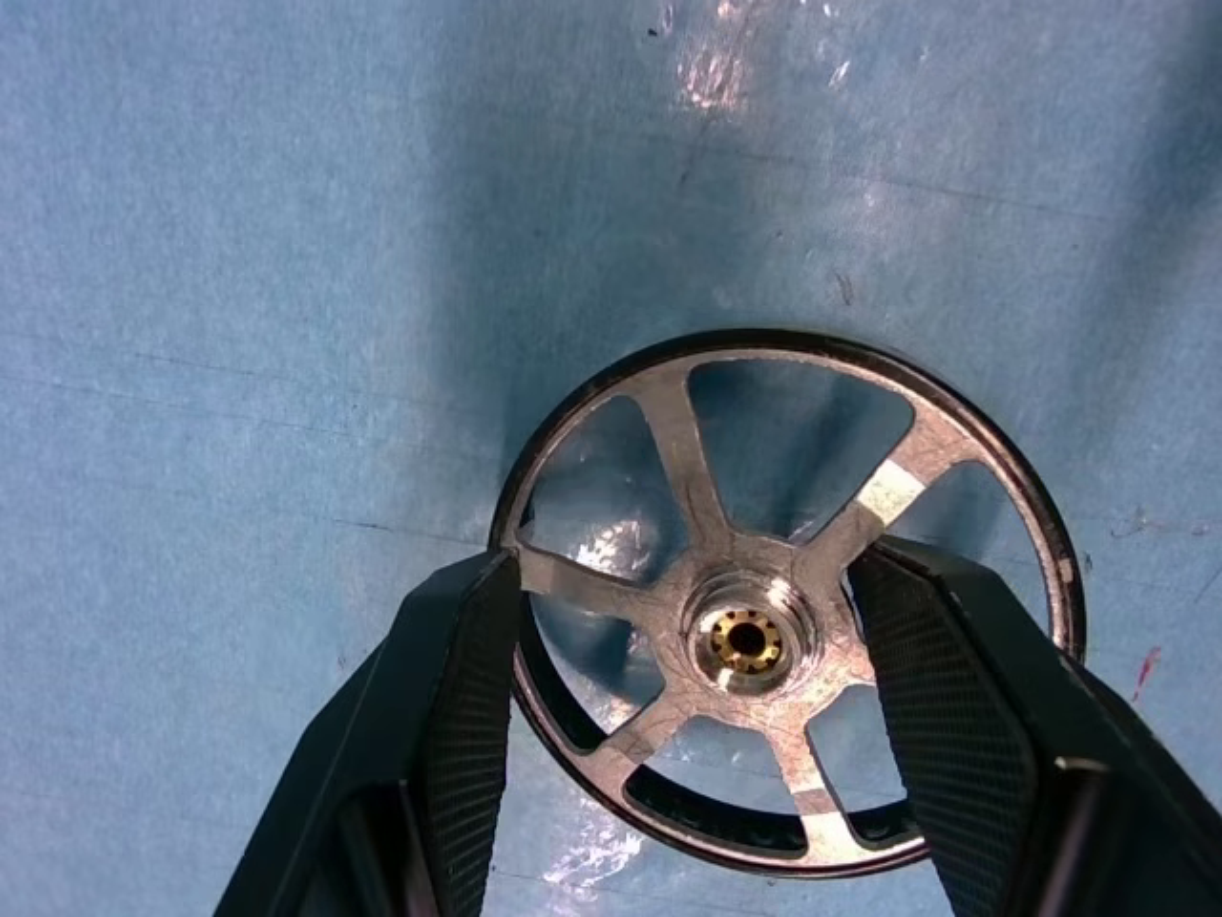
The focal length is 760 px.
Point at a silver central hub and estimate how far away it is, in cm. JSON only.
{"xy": [749, 625], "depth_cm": 10.5}
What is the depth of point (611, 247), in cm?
11.2
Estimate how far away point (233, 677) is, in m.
0.14
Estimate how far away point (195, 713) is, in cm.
14.3
